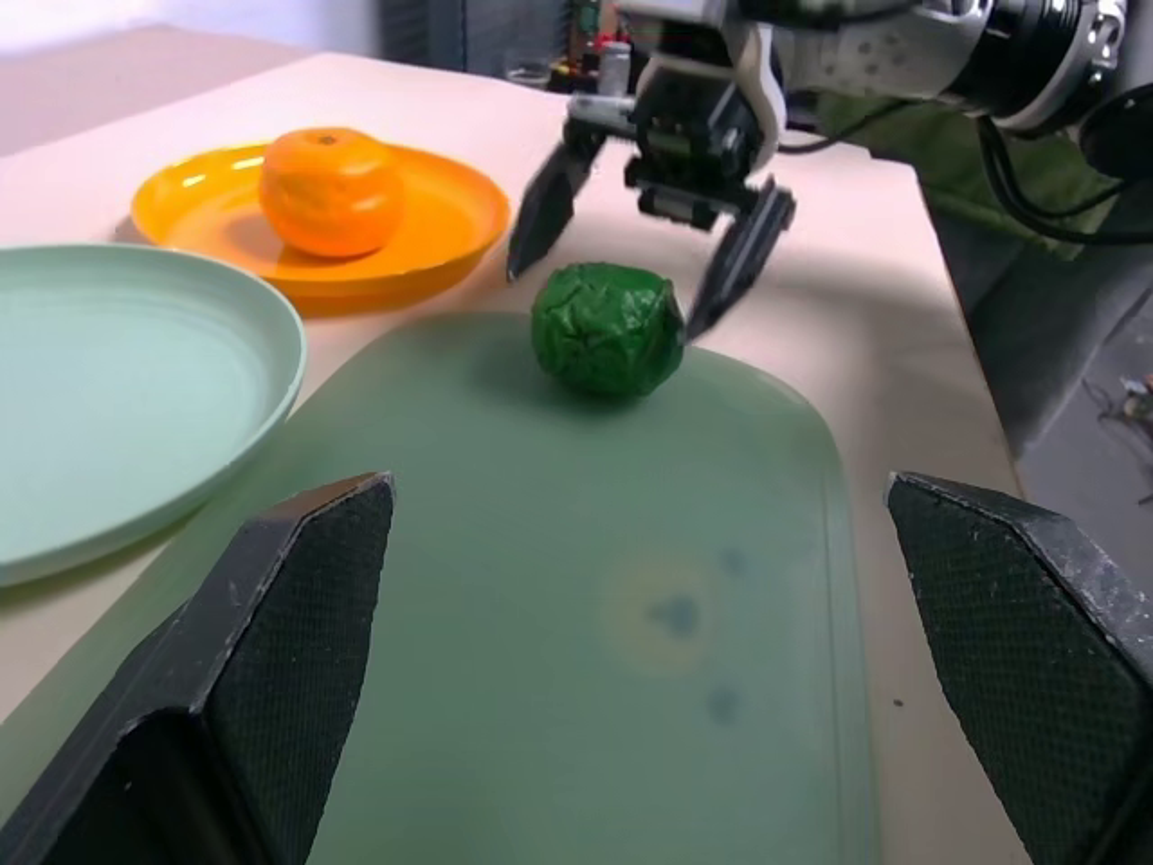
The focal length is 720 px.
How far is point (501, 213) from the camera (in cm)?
41.5
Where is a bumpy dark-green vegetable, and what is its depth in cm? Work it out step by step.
Location: (606, 319)
Endpoints: (532, 330), (681, 330)
Apparent span = 681 - 532 = 149 px
Physical span ≈ 6.0 cm
Distance = focal length × physical span / apparent span = 720 × 6.0 / 149 = 29.0 cm
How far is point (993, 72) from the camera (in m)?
0.32
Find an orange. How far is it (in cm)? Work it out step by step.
Location: (330, 181)
Endpoints: (258, 192), (402, 192)
Apparent span = 402 - 258 = 144 px
Physical span ≈ 7.2 cm
Distance = focal length × physical span / apparent span = 720 × 7.2 / 144 = 36.0 cm
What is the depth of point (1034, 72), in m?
0.32
